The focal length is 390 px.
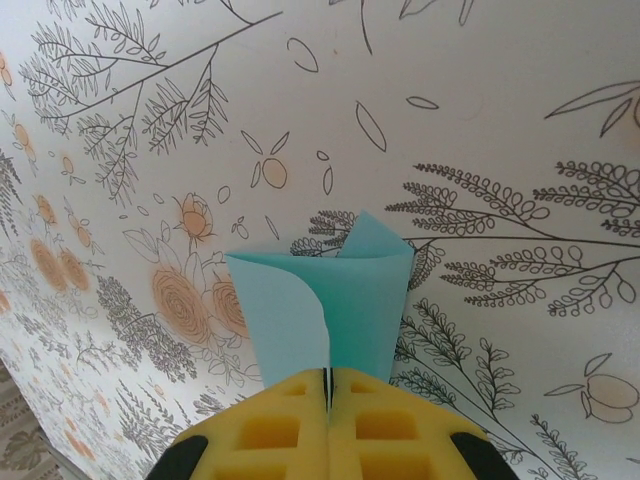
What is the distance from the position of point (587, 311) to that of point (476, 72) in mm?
55

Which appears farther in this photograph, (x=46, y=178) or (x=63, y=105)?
(x=46, y=178)

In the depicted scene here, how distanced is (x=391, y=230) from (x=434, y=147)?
0.024 meters

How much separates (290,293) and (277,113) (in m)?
0.058

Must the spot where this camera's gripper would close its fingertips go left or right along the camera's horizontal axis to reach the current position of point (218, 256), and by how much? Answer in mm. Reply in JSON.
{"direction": "left", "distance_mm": 41}

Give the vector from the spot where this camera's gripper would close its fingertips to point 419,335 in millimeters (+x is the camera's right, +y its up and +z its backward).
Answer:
(26, 9, -16)

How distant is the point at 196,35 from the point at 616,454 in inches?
6.03

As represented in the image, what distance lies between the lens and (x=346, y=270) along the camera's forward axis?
111 millimetres

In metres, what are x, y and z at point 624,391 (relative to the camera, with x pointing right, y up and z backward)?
(0.066, -0.033, -0.084)

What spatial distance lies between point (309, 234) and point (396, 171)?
35 mm

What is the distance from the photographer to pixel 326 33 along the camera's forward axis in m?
0.090

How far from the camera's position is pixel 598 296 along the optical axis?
8.0 cm

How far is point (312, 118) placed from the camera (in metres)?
0.101

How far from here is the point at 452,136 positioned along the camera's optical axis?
8.3 centimetres

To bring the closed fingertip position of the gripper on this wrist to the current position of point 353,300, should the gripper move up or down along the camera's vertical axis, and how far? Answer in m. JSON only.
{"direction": "up", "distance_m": 0.018}

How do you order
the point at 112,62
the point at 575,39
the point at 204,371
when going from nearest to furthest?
the point at 575,39, the point at 112,62, the point at 204,371

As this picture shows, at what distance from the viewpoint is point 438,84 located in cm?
8.1

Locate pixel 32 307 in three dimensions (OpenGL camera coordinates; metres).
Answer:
(-0.249, -0.058, -0.331)

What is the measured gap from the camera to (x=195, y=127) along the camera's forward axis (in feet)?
0.416

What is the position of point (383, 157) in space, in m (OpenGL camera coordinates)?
(0.015, 0.020, -0.094)

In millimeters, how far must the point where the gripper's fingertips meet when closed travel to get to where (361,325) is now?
27

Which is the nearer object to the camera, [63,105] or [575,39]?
[575,39]

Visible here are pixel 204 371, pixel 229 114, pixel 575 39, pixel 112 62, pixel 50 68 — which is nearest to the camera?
pixel 575 39

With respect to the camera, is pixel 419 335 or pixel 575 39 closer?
pixel 575 39

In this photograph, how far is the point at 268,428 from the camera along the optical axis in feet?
0.235

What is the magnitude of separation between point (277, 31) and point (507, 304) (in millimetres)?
87

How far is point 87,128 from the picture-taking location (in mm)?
164
